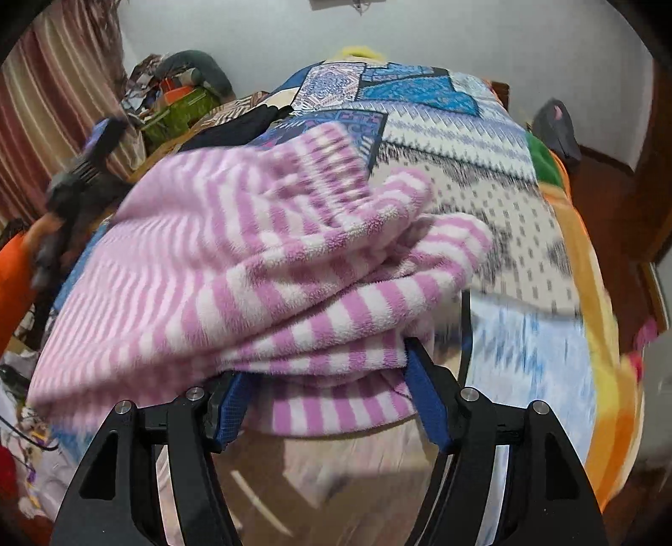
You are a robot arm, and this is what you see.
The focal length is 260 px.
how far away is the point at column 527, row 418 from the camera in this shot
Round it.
approximately 6 centimetres
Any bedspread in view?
yep
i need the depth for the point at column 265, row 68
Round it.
approximately 125 centimetres
